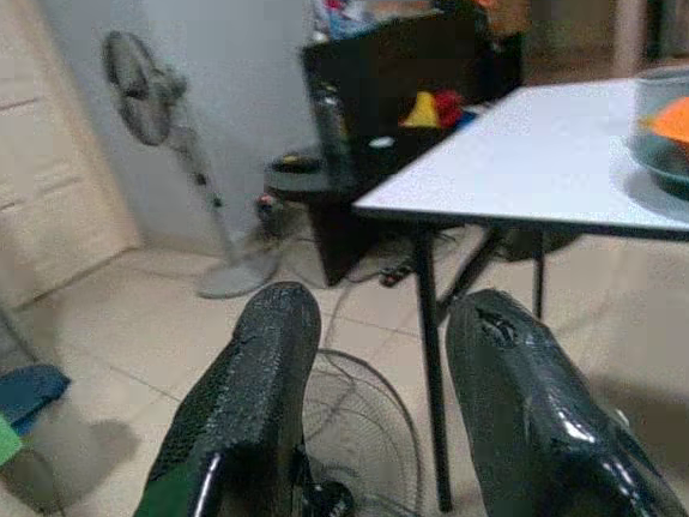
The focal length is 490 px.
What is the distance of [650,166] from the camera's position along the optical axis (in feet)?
1.681

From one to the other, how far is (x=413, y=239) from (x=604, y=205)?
264 mm

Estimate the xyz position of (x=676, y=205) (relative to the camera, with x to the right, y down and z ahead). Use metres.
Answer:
(0.327, -0.052, 0.486)

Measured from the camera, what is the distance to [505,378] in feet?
0.231

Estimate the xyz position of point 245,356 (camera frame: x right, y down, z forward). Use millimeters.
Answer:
(-14, 14, 71)

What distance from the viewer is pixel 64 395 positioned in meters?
1.211

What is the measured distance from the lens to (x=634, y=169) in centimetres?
58.7

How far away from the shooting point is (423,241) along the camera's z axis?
2.355 ft

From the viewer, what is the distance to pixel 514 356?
70mm

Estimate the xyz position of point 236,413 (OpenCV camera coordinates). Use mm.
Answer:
(-13, 19, 61)

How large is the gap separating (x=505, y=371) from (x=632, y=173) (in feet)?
1.994

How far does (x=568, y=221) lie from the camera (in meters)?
0.513

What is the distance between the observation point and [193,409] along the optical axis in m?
0.063

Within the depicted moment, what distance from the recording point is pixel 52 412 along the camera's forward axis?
1149 millimetres
